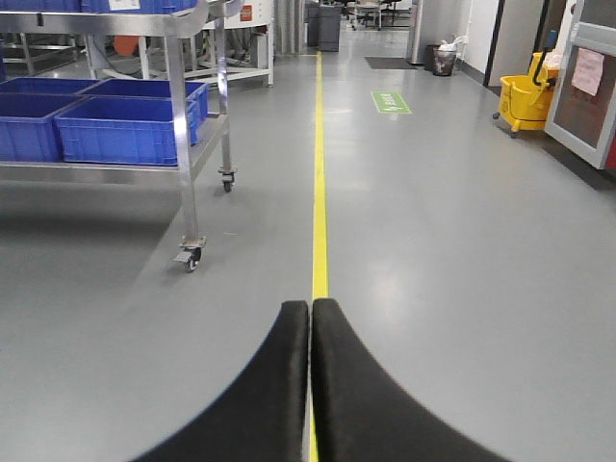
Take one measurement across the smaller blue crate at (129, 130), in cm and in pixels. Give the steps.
True size ≈ 40.2 cm
Opposite edges: (58, 128), (173, 132)
Apparent size = sqrt((173 - 58)^2 + (132 - 128)^2) = 115 px
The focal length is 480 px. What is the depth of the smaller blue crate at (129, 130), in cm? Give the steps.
Distance = focal length * true size / apparent size = 480 * 40.2 / 115 = 167.8 cm
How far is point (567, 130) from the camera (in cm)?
288.7
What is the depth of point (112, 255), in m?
1.887
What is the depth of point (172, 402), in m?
1.253
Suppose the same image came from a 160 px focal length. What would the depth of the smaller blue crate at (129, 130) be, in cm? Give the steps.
Distance = focal length * true size / apparent size = 160 * 40.2 / 115 = 55.9 cm
